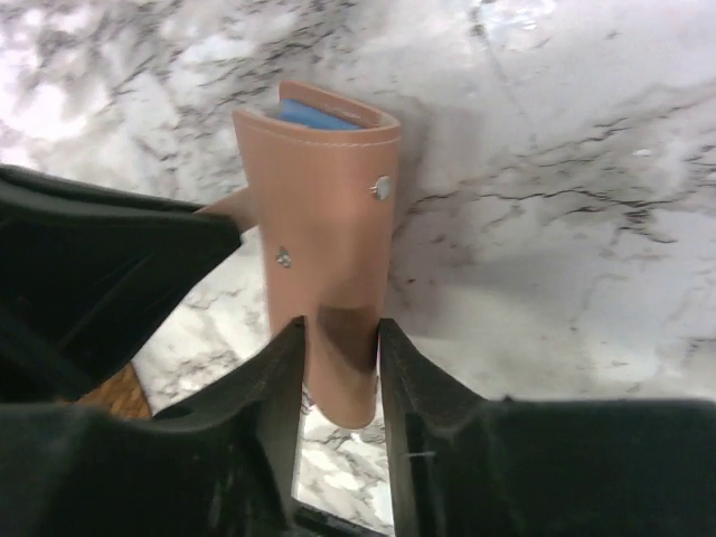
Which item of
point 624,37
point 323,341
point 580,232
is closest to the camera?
point 624,37

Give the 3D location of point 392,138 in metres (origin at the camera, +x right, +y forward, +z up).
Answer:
(0.009, 0.124, 0.038)

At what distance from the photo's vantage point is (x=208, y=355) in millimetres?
283

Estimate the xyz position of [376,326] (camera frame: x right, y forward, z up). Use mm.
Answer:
(5, 158, -20)

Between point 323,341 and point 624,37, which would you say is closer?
point 624,37

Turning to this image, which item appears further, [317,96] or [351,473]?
[351,473]

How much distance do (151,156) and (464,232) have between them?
0.172 m

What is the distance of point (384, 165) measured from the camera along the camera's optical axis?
0.413 ft

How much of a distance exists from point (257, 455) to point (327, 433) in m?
0.188

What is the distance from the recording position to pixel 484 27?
0.127 meters

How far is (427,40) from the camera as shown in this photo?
13.6 cm

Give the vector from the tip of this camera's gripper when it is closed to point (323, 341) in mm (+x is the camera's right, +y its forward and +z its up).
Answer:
(-8, 12, -6)

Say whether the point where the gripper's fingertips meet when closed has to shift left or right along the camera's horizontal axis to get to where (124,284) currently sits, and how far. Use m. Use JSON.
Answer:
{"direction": "left", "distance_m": 0.078}

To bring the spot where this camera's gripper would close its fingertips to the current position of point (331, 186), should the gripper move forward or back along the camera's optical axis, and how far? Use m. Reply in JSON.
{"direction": "back", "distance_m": 0.024}

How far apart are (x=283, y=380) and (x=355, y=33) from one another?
0.385ft

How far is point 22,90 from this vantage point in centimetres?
27.2

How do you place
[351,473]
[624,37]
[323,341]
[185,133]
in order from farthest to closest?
[351,473] > [185,133] > [323,341] > [624,37]

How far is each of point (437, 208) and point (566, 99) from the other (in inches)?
2.09

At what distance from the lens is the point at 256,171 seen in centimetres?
14.8

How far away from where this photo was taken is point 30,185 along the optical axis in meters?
0.135

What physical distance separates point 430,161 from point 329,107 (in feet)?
0.127

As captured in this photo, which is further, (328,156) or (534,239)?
(534,239)

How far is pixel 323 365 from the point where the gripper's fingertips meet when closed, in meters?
0.026

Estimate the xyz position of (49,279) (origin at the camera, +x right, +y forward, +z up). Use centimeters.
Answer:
(-9.7, 13.4, -0.2)

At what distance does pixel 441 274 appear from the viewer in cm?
16.8

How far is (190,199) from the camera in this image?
0.229 meters

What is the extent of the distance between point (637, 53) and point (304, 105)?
100 millimetres
